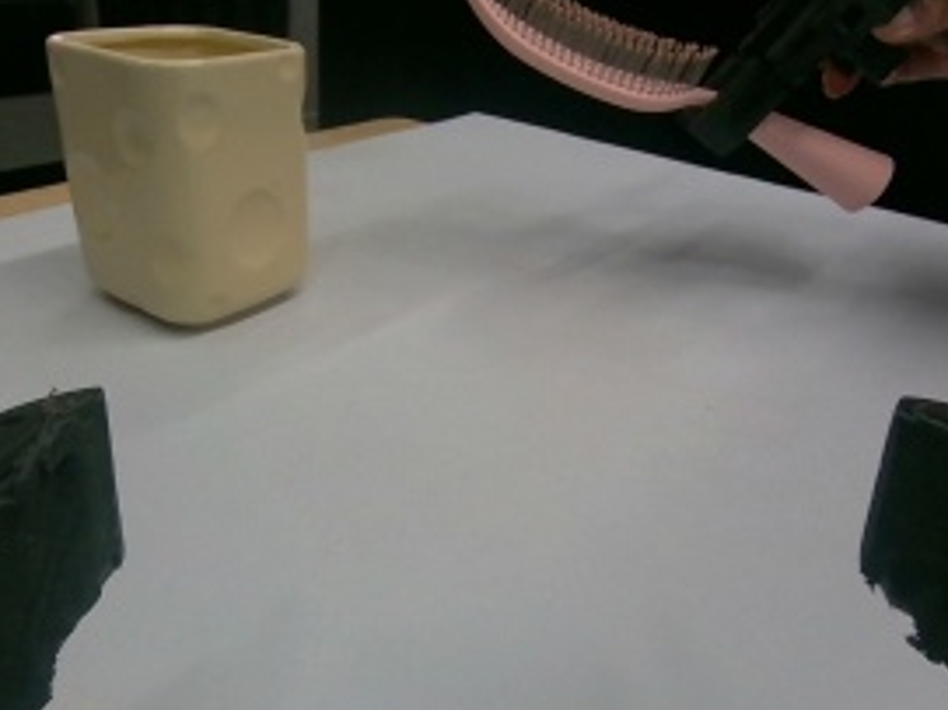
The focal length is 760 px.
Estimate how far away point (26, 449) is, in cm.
7.0
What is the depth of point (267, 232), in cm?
32.9
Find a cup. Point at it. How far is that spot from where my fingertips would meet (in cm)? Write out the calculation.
Where the fingertips would meet: pixel (484, 442), depth ≈ 11.4 cm
Cup: pixel (176, 92), depth ≈ 27.1 cm
Ahead = object depth - fingertip depth = 27.1 - 11.4 = 15.7 cm
Right of the fingertips ≈ -9.7 cm
Down from the fingertips ≈ -11.5 cm
Total distance = √(ahead² + right² + down²) = √(15.7² + (-9.7)² + (-11.5)²) = 21.7 cm
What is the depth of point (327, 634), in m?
0.198
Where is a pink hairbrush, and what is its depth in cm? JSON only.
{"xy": [638, 68], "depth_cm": 35.7}
